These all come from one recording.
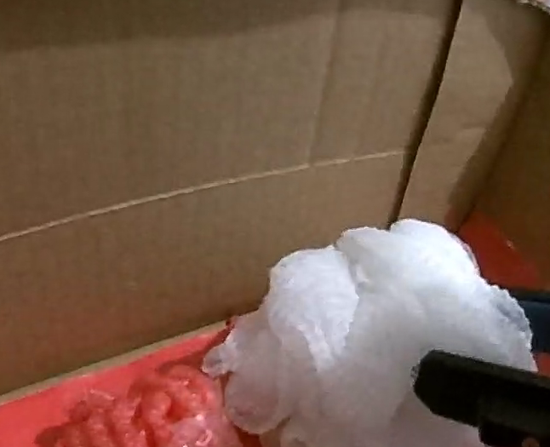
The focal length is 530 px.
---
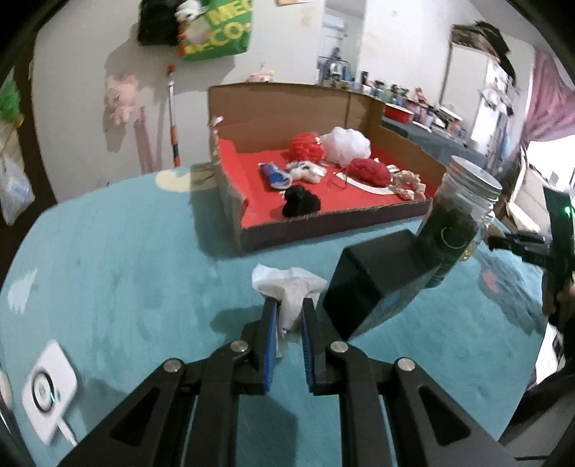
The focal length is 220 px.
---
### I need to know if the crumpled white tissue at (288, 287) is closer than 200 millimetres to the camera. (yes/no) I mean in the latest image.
yes

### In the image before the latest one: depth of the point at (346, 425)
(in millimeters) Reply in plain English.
Close to 123 millimetres.

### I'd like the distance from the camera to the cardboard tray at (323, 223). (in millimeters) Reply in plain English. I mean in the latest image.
Roughly 209 millimetres from the viewpoint.

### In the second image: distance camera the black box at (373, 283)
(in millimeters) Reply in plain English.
Depth: 113 millimetres.

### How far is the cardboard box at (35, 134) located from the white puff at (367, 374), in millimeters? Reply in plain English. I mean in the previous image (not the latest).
~99 millimetres

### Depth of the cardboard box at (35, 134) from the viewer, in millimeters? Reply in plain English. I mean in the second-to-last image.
Around 112 millimetres.

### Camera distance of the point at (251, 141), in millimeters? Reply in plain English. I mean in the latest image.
It's 372 millimetres away.

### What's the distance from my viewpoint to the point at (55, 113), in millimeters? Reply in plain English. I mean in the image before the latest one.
The camera is 113 millimetres from the point at (55, 113).

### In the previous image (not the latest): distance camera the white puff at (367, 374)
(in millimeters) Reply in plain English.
About 125 millimetres from the camera.

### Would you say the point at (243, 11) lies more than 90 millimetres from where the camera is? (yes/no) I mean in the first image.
yes

